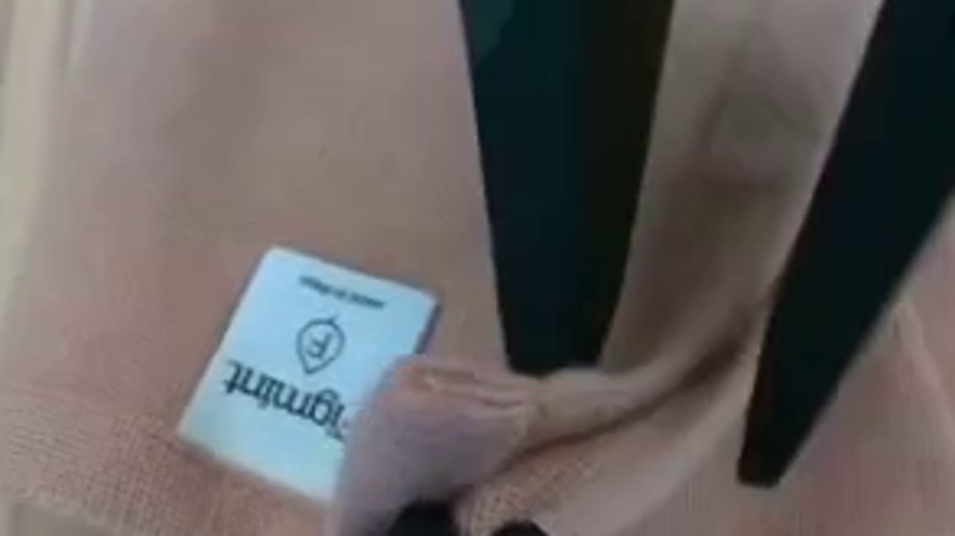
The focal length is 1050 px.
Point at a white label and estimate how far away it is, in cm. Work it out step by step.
Pixel: (303, 368)
Opposite edges: (256, 473), (354, 272)
Apparent span = sqrt((354 - 256)^2 + (473 - 272)^2) = 224 px
Real span ≈ 3.9 cm
Depth = focal length * real span / apparent span = 1050 * 3.9 / 224 = 18.3 cm
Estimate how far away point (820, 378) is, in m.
0.09
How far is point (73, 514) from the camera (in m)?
0.16
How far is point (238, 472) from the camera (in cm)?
16.9
